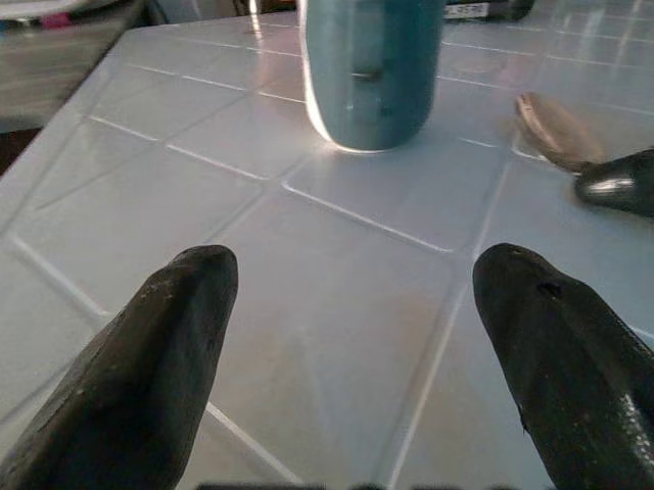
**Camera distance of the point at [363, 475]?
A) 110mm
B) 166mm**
A

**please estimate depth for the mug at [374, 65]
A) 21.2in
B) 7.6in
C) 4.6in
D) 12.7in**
B

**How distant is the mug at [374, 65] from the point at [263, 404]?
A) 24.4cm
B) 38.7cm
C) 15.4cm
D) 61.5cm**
C

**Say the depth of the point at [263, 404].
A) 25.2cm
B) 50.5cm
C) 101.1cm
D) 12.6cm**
D

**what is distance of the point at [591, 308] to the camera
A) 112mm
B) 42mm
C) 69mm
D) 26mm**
C

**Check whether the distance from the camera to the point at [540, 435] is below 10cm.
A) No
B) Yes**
B

